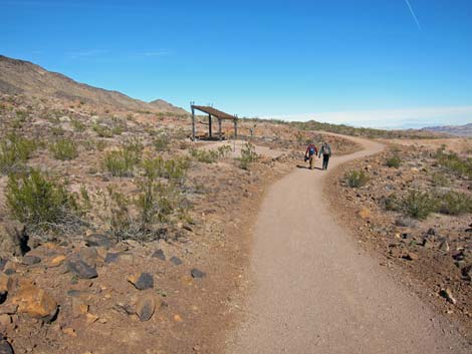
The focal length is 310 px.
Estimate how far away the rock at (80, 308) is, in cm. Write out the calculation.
Opposite edges: (78, 297), (78, 316)
Physical size ≈ 25.7 cm
Size in the image = 316 − 297 = 19 px
Depth = focal length × physical size / size in the image = 310 × 25.7 / 19 = 419.3 cm
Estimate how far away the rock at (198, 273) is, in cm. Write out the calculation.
Opposite edges: (190, 273), (205, 273)
Physical size ≈ 29.2 cm
Size in the image = 205 − 190 = 15 px
Depth = focal length × physical size / size in the image = 310 × 29.2 / 15 = 603.5 cm
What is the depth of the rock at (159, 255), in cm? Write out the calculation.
Opposite edges: (151, 256), (165, 256)
Physical size ≈ 27.2 cm
Size in the image = 165 − 151 = 14 px
Depth = focal length × physical size / size in the image = 310 × 27.2 / 14 = 602.3 cm
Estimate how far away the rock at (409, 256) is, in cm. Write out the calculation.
Opposite edges: (402, 256), (417, 258)
Physical size ≈ 33.3 cm
Size in the image = √((417 − 402)² + (258 − 256)²) = 15 px
Depth = focal length × physical size / size in the image = 310 × 33.3 / 15 = 688.2 cm
